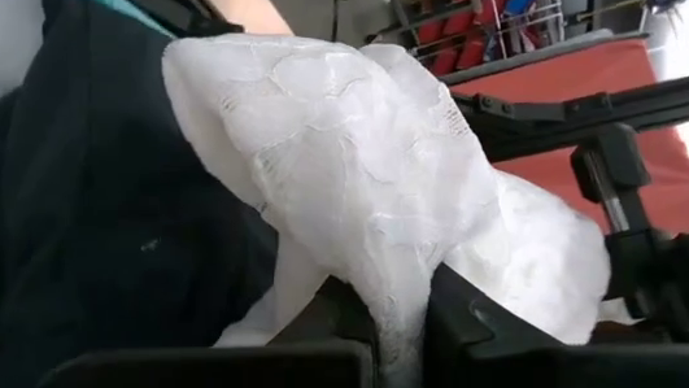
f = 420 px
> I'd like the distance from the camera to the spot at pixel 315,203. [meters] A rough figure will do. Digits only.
0.08
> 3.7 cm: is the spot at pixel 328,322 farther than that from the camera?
yes
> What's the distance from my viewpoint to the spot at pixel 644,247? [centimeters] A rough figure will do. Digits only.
21
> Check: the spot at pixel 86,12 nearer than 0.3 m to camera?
yes
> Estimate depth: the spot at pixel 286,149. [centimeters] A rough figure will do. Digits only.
9
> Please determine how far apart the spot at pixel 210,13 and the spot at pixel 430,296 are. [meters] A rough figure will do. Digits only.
0.33
